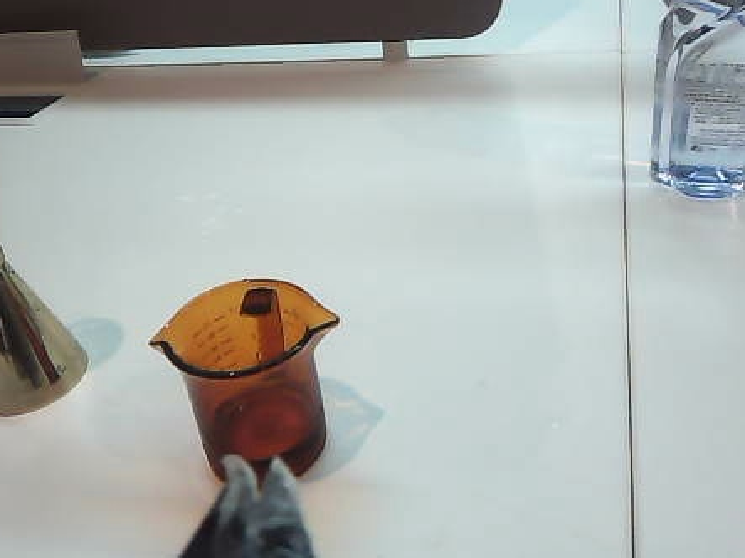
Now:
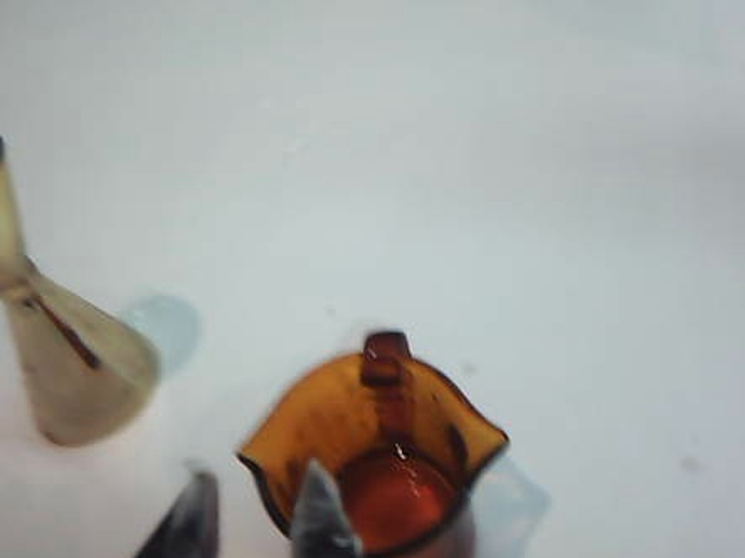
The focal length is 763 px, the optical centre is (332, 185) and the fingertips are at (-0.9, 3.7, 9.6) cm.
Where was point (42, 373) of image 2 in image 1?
out of view
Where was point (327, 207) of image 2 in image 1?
[230, 260]
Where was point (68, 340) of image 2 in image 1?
[17, 314]
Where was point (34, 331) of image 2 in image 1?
out of view
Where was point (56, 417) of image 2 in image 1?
out of view
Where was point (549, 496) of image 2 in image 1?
[383, 410]
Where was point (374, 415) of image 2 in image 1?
[254, 343]
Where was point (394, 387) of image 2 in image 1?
[267, 315]
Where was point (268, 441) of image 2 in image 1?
[175, 331]
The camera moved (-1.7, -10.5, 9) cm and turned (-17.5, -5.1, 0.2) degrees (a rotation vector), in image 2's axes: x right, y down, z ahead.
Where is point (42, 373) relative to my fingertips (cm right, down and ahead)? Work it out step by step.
In image 1: out of view, so can't triangulate
Depth by eye ≈ 27.6 cm
Right of the camera = (x - centre x) · depth / focal length = (42 - 332) · 27.6 / 763 = -10.5 cm
Down from the camera = (y - centre y) · depth / focal length = (373 - 185) · 27.6 / 763 = 6.8 cm
Offset = (right, down, depth) - fingertips = (-10.5, 6.8, 27.6) - (-0.9, 3.7, 9.6) = (-9.6, 3.1, 18.0) cm
Is that point where the fingertips would close? no
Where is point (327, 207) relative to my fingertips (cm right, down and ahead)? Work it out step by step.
In image 1: (230, 260)
Lens distortion: small
Corrected for the turn = (230, 260) rotated by (17.5, 5.1, -0.2) degrees = (298, 25)
Parallax in y = 25 - 207 = -182 px
Pixels from centre = 25 - 185 = -160 px
Depth = (focal length · move down - pixels from centre · move ahead) / parallax = (763 · (-10.5) - (-160) · 9) / (-182) = (-8011.5 - (-1440)) / (-182) = -6571.5 / (-182) = 36.1 cm
Right of the camera = (x - centre x) · depth / focal length = (327 - 332) · 36.1 / 763 = -0.2 cm
Down from the camera = (y - centre y) · depth / focal length = (207 - 185) · 36.1 / 763 = 1.0 cm
Offset = (right, down, depth) - fingertips = (-0.2, 1.0, 36.1) - (-0.9, 3.7, 9.6) = (0.7, -2.7, 26.5) cm
Is that point where the fingertips would close? no
